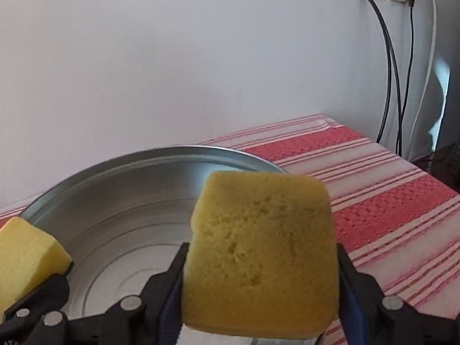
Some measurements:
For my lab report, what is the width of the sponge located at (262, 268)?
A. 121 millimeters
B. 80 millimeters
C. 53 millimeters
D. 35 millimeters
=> C. 53 millimeters
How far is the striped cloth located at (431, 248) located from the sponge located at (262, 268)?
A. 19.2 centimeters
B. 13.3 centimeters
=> A. 19.2 centimeters
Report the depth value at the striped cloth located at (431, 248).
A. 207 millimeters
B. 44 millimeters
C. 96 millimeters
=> A. 207 millimeters
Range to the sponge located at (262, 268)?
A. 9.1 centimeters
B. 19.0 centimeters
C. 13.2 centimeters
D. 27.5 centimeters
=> A. 9.1 centimeters
